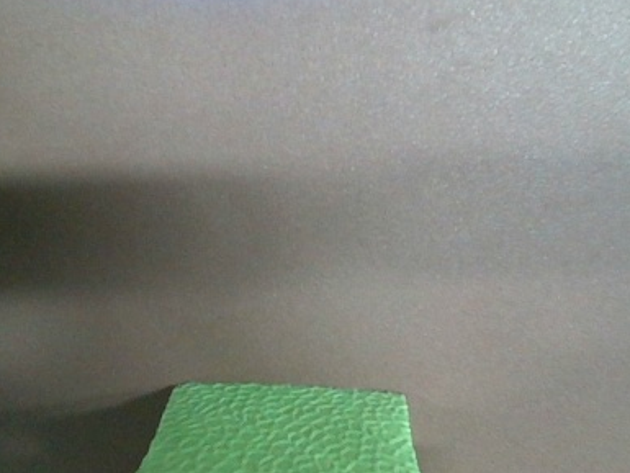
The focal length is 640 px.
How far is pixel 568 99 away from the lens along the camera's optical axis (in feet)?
0.504

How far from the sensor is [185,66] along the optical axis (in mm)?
151

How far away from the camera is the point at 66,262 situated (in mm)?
158

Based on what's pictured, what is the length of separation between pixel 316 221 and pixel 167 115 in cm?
4.4

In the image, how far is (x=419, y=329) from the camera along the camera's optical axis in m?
0.163

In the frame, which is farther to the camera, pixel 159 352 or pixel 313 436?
pixel 159 352

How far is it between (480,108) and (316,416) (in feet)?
0.274

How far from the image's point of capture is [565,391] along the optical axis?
6.56 inches

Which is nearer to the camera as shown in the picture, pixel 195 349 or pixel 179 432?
pixel 179 432

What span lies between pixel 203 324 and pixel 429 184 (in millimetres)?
67

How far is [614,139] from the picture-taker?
155 millimetres

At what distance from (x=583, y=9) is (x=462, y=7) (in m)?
0.029

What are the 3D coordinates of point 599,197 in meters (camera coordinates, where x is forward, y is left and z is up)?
(0.158, -0.072, 0.010)

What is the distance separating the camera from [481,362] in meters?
0.165

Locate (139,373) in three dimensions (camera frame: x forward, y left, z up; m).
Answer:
(0.163, 0.045, -0.036)

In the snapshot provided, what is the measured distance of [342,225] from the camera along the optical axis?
0.517ft

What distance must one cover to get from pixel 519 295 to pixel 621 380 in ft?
0.125

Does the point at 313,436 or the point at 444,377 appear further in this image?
the point at 444,377

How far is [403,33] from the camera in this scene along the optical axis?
15.1 centimetres

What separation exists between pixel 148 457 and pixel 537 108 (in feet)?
0.390

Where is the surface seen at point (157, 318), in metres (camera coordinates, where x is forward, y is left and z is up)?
(0.160, 0.040, -0.021)
